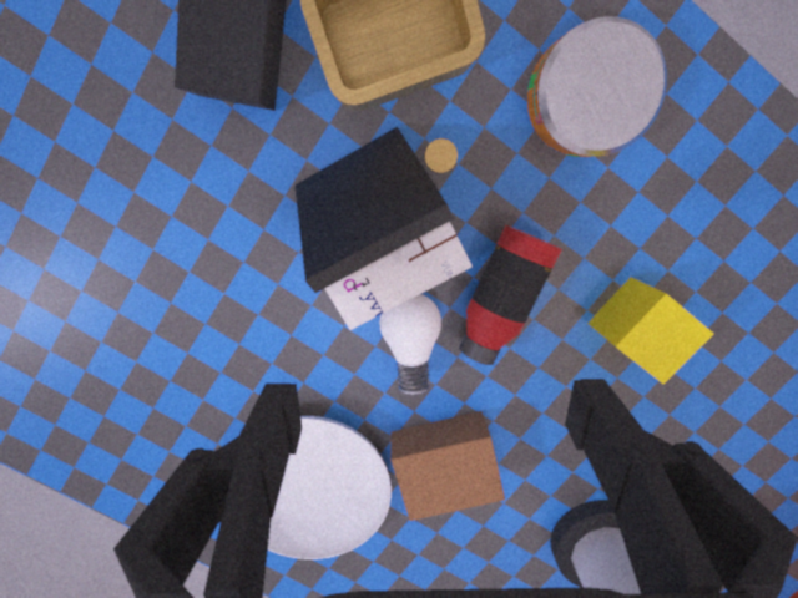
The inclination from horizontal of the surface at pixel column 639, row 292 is 90 degrees.
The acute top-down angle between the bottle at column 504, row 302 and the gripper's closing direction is 67 degrees.
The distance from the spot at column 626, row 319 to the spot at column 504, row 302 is 9.6 centimetres.
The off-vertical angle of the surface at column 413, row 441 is 0 degrees.
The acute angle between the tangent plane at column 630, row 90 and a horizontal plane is 0 degrees.
